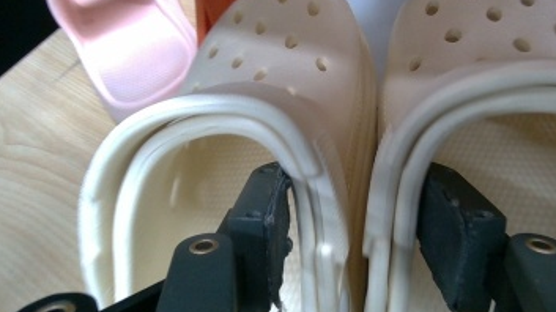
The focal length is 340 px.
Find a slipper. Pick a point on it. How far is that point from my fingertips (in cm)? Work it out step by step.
Where the fingertips would meet: pixel (350, 189), depth ≈ 11.2 cm
Slipper: pixel (122, 19), depth ≈ 29.4 cm
Ahead = object depth − fingertip depth = 29.4 − 11.2 = 18.2 cm
Right of the fingertips ≈ -18.3 cm
Down from the fingertips ≈ -13.6 cm
Straight-line distance = √(ahead² + right² + down²) = √(18.2² + (-18.3)² + (-13.6)²) = 29.2 cm
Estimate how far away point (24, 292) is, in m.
0.210
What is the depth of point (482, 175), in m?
0.138
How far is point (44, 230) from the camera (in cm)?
23.1
